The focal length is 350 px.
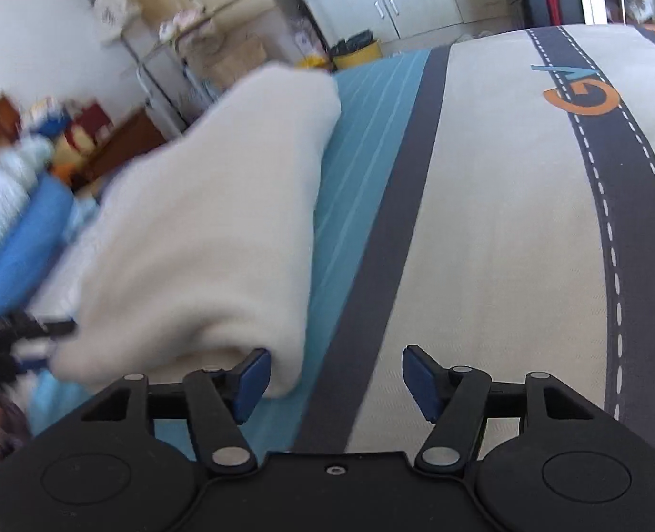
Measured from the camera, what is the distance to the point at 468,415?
0.230 feet

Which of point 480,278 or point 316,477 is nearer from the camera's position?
point 316,477

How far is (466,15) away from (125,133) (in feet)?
5.550

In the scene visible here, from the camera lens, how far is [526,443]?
0.182 feet

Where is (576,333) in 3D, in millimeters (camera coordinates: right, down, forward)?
(121, 32, 140)

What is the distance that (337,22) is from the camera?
1.500m

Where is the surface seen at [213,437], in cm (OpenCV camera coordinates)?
(-2.3, 3.4, 6.3)

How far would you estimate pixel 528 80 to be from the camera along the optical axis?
28.6 cm

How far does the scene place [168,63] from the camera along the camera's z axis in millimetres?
1770

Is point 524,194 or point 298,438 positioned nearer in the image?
point 298,438

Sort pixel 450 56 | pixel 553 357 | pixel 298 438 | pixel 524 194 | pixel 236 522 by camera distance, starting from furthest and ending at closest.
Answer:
pixel 450 56 > pixel 524 194 > pixel 298 438 > pixel 553 357 > pixel 236 522

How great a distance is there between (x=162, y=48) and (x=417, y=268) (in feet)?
4.831

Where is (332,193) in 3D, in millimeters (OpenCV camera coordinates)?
(4, -62, 299)

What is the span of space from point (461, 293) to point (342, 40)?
155.3 cm

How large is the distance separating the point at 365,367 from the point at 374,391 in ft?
0.051

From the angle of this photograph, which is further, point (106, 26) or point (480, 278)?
point (106, 26)

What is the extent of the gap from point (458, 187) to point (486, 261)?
0.221 feet

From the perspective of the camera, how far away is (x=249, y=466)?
55 millimetres

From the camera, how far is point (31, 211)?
65.7 centimetres

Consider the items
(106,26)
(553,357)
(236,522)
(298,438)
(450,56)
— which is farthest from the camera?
(106,26)

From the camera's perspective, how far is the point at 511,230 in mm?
194

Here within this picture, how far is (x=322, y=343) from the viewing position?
0.206m

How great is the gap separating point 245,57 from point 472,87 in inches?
58.79
